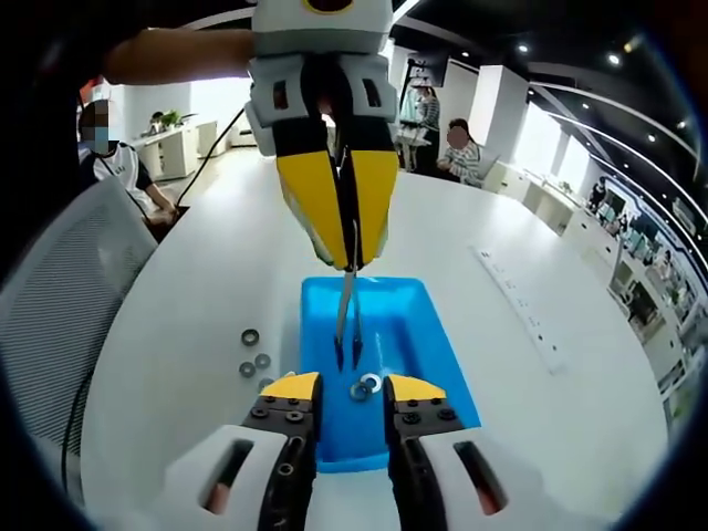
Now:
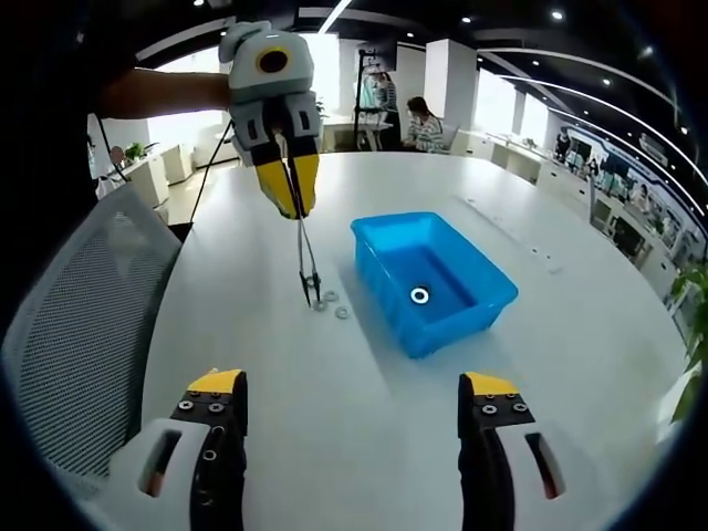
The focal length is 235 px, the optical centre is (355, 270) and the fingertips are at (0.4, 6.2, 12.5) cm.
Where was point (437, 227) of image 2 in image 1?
[418, 300]
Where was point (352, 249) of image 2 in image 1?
[297, 311]
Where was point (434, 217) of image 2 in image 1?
[417, 286]
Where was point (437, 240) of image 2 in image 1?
[414, 316]
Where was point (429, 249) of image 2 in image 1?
[404, 324]
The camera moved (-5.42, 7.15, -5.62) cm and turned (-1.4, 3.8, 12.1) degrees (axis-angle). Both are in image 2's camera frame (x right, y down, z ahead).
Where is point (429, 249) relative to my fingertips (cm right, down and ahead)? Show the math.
In image 1: (404, 324)
Lens distortion: small
Without the rotation = (404, 324) rotated by (1.4, -3.8, -12.1) degrees = (397, 308)
Disparity in y = 308 - 249 = 59 px
Pixels from centre = 308 - 270 = 38 px
Depth = (focal length * move down - pixels from centre * move ahead) / disparity = (235 * 7.15 - 38 * (-5.62)) / 59 = (1680.25 - (-213.56)) / 59 = 1893.81 / 59 = 32.1 cm
Right of the camera ≈ 10.5 cm
Down from the camera ≈ -3.0 cm
From the fingertips = (right, down, depth) - fingertips = (10.5, -3.0, 32.1) - (0.4, 6.2, 12.5) = (10.1, -9.2, 19.6) cm
Would closing now pinch that exact spot? no
